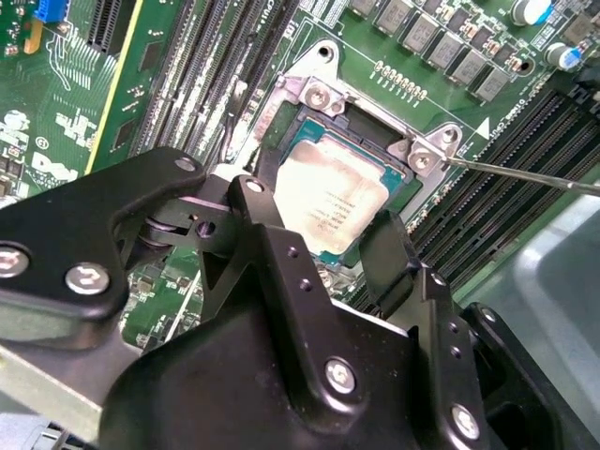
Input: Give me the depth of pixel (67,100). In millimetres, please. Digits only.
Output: 143
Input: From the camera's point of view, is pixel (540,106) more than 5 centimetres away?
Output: yes
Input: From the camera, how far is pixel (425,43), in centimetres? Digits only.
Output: 12.1
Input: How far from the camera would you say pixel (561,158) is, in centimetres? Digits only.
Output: 14.2
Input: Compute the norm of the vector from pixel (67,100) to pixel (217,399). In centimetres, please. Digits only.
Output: 13.8
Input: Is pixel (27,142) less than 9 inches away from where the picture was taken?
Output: yes
